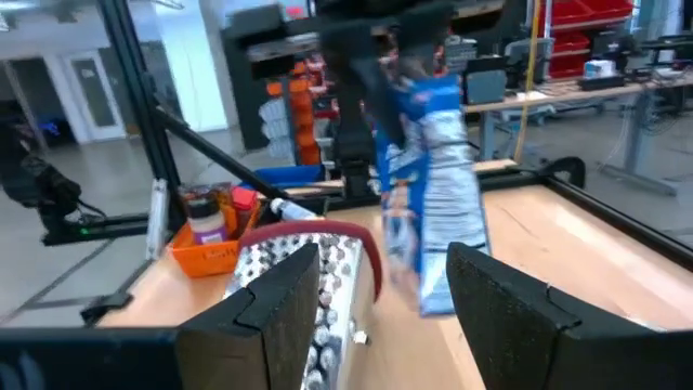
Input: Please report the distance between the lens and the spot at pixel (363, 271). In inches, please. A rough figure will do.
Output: approximately 13 inches
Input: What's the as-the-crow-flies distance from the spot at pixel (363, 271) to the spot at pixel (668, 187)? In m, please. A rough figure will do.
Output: approximately 3.11 metres
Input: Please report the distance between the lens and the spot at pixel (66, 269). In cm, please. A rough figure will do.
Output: approximately 252 centimetres
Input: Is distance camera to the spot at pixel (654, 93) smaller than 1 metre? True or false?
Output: false
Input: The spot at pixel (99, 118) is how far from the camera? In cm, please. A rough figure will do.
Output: approximately 473 centimetres
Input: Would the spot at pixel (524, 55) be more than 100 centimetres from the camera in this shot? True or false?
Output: true
